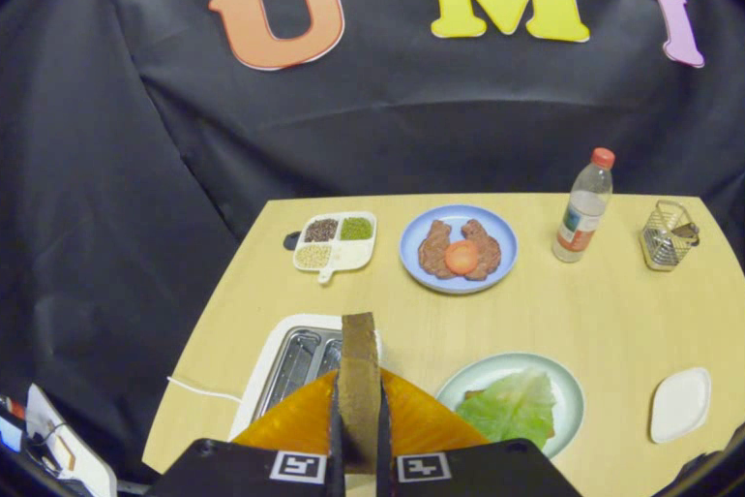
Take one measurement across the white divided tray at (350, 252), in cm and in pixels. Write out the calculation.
True size: about 15.0 cm
Opposite edges: (296, 247), (372, 247)
Apparent size = 372 - 296 = 76 px
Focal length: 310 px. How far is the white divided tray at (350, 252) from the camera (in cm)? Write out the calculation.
Depth = focal length * true size / apparent size = 310 * 15.0 / 76 = 61.2 cm
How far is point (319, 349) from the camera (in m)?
0.287
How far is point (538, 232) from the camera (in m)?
0.542
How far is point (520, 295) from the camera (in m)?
0.449
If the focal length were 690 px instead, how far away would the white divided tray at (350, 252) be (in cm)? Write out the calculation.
Depth = focal length * true size / apparent size = 690 * 15.0 / 76 = 136.2 cm
